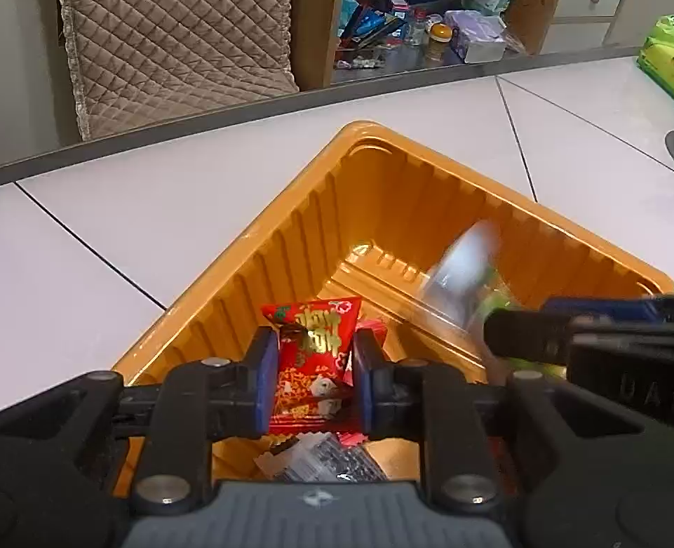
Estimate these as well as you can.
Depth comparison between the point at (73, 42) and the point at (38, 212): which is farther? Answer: The point at (73, 42)
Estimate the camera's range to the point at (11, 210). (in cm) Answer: 30.1 cm
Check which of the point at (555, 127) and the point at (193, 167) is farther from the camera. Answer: The point at (555, 127)
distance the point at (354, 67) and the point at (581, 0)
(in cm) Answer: 63.7 cm
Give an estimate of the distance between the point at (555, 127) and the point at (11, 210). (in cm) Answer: 45.3 cm
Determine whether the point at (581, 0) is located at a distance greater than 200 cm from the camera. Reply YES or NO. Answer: NO
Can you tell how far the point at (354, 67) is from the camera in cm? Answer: 96.3 cm
